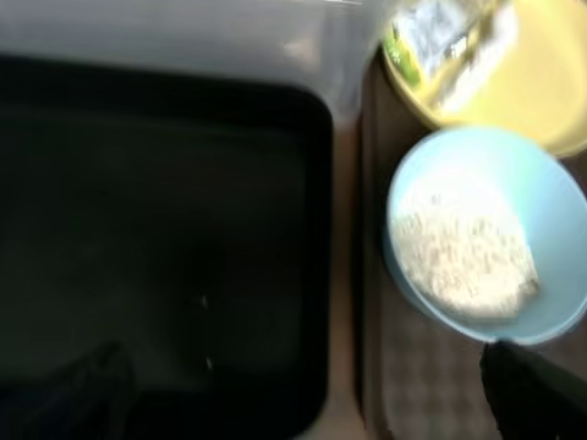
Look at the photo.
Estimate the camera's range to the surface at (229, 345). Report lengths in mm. That's 219 mm.
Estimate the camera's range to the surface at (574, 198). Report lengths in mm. That's 223 mm.
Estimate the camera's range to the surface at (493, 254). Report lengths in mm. That's 238 mm.
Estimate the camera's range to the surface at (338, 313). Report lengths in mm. That's 230 mm.
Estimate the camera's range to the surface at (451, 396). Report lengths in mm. That's 221 mm.
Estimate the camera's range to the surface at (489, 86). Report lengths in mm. That's 288 mm.
